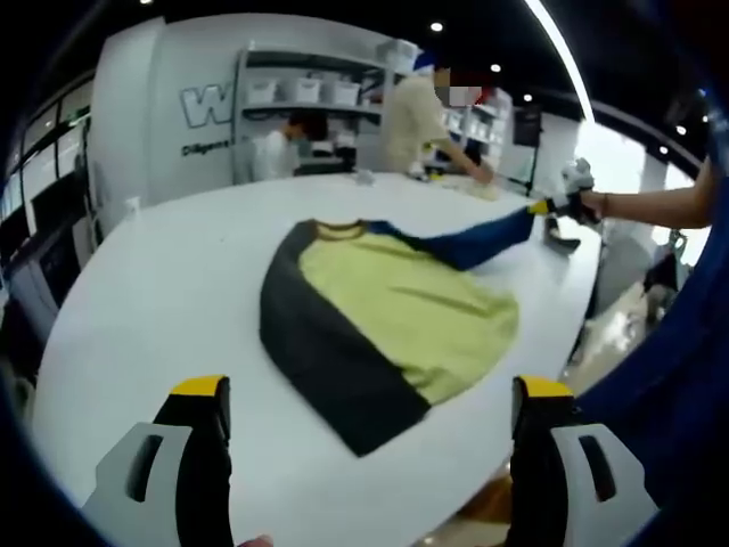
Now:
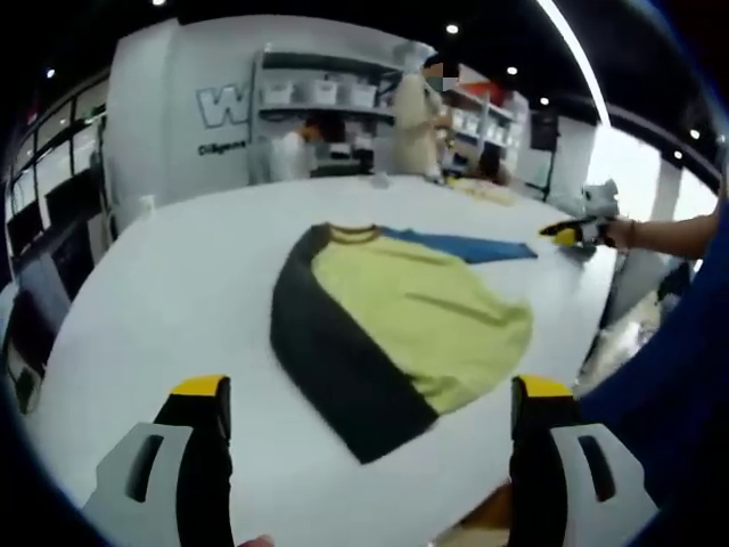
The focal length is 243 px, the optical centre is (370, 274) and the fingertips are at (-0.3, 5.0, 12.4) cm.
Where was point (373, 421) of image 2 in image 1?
[367, 414]
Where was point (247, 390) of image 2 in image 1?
[241, 387]
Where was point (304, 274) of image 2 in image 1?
[292, 270]
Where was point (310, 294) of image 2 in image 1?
[298, 290]
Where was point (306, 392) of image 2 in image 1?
[299, 387]
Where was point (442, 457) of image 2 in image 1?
[438, 446]
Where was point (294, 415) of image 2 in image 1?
[289, 410]
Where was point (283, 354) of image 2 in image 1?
[273, 350]
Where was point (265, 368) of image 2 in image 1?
[258, 365]
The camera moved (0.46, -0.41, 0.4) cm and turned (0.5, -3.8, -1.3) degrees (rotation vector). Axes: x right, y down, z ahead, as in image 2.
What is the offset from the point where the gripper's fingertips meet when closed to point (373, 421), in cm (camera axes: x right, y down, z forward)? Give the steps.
In image 1: (367, 414)
Lens distortion: too large to triangulate
Depth ≈ 19.8 cm
Right of the camera ≈ 0.3 cm
Down from the camera ≈ 13.8 cm
Offset = (right, down, depth) - fingertips = (0.3, 13.8, 19.8) - (-0.3, 5.0, 12.4) = (0.6, 8.8, 7.4) cm
Between the fingers? no
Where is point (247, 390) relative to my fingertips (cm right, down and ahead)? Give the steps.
In image 1: (241, 387)
Lens distortion: too large to triangulate
Depth ≈ 21.3 cm
Right of the camera ≈ -13.0 cm
Down from the camera ≈ 12.3 cm
Offset = (right, down, depth) - fingertips = (-13.0, 12.3, 21.3) - (-0.3, 5.0, 12.4) = (-12.7, 7.3, 8.9) cm
Between the fingers? no
